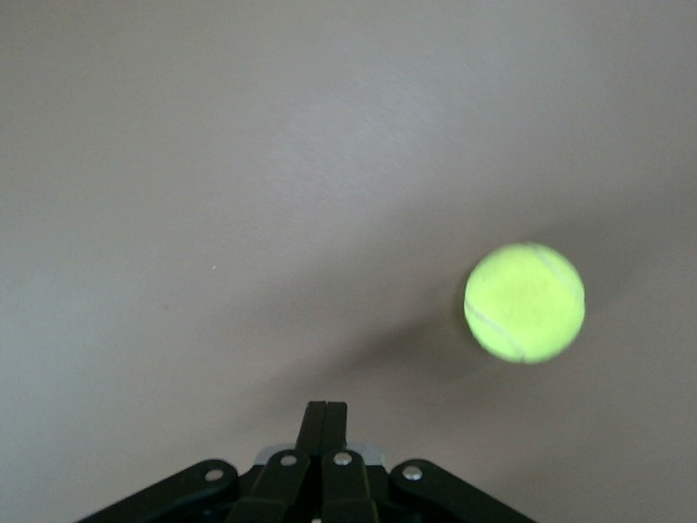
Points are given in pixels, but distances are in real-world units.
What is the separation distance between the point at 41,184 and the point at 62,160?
0.022m

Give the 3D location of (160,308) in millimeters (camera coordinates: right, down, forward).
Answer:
(-126, 28, 277)

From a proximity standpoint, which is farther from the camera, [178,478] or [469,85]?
[469,85]

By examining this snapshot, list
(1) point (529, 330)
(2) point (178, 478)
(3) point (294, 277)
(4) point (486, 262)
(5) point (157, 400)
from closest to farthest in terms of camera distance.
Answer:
(2) point (178, 478)
(1) point (529, 330)
(4) point (486, 262)
(3) point (294, 277)
(5) point (157, 400)

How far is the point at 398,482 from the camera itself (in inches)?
4.20

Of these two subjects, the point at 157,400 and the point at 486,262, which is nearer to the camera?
the point at 486,262

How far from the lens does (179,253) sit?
0.270m

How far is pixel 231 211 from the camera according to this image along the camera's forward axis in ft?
0.862

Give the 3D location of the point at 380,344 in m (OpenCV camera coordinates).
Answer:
(0.018, 0.050, 0.268)

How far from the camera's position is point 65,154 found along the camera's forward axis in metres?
0.266

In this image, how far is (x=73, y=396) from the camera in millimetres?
293

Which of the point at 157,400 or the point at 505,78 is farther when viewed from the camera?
the point at 157,400

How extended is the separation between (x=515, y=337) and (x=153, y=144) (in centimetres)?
24.0

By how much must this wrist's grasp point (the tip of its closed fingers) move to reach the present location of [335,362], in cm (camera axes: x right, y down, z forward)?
(0.0, 0.0, 10.8)

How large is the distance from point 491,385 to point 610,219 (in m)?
0.122

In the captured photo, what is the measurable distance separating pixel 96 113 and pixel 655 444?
40.6 cm

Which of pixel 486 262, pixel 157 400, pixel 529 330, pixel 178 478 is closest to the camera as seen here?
pixel 178 478

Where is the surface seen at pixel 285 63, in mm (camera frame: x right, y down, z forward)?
(-39, -119, 246)

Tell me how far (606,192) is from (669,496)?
0.654 ft

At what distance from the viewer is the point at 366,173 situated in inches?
9.93

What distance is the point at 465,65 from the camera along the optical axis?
0.781ft

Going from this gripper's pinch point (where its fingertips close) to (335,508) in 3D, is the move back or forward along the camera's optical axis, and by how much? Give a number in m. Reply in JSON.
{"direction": "back", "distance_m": 0.074}

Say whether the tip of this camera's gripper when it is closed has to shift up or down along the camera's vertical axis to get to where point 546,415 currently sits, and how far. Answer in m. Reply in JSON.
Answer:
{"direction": "down", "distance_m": 0.033}

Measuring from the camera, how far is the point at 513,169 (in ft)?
0.803

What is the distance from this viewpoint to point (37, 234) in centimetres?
27.6

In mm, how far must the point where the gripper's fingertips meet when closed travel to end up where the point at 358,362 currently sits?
108

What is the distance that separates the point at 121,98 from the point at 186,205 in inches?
2.97
